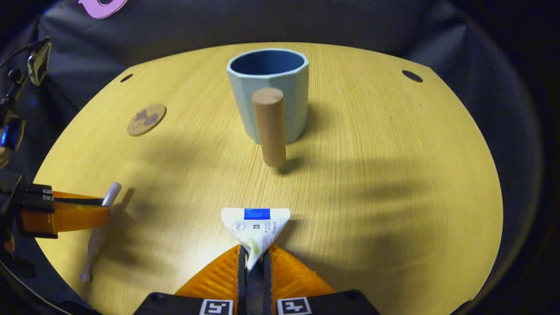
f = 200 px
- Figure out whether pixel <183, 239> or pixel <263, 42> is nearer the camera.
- Pixel <183, 239>.
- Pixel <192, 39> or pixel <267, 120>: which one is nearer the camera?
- Pixel <267, 120>.
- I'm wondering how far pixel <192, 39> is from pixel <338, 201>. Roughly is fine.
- 649 millimetres.
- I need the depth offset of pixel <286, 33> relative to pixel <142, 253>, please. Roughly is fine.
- 308 millimetres.
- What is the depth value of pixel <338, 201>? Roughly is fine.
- 174 millimetres.
